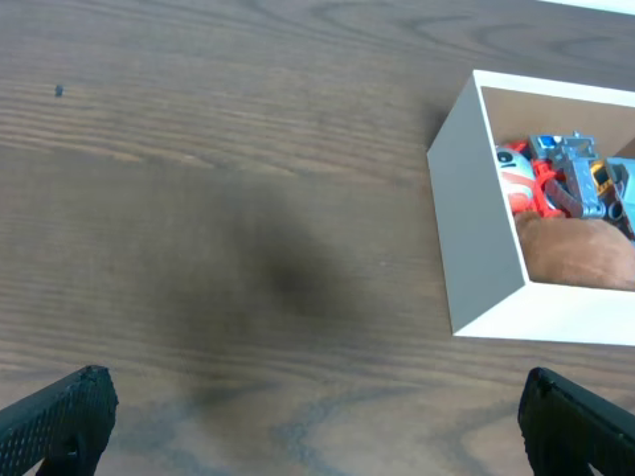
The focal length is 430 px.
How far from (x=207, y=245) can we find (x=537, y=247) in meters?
0.244

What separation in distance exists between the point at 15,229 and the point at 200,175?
0.147 meters

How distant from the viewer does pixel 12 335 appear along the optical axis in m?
0.287

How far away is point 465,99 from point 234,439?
1.003 ft

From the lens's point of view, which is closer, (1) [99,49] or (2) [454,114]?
(2) [454,114]

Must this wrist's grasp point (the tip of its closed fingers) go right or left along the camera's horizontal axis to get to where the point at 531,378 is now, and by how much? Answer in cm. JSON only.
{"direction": "right", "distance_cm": 4.8}

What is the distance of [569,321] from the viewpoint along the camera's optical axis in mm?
301

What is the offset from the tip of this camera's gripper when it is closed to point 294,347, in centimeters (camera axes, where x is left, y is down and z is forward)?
(1.5, 4.6, 21.9)

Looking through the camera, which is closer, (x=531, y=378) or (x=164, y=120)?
(x=531, y=378)

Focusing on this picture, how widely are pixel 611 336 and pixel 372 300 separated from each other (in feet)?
0.615

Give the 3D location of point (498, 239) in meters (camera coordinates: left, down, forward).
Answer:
(-0.116, 0.001, 0.279)

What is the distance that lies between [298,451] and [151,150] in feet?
0.901

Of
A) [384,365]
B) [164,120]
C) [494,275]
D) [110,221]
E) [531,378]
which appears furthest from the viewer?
[164,120]

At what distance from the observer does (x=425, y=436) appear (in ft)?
0.979

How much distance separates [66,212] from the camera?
0.337 meters

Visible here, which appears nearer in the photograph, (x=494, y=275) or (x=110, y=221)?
(x=494, y=275)

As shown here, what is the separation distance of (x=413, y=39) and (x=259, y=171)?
0.900ft

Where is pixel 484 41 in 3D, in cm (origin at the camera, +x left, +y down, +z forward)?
(-20.6, -24.3, 53.1)

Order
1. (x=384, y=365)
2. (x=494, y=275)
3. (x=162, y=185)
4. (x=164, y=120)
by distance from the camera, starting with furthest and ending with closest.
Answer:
(x=164, y=120) > (x=162, y=185) > (x=384, y=365) > (x=494, y=275)

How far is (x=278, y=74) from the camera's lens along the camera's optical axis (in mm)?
448

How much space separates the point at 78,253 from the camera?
0.322 metres

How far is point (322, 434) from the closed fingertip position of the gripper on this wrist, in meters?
0.217

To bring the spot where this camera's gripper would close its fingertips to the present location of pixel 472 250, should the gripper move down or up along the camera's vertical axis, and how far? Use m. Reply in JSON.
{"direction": "up", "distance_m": 0.025}

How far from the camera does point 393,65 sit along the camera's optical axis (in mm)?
483

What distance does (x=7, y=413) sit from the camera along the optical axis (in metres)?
0.070

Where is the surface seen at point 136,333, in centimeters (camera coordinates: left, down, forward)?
(12.8, 6.8, 30.0)

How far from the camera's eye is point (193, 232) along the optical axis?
13.62 inches
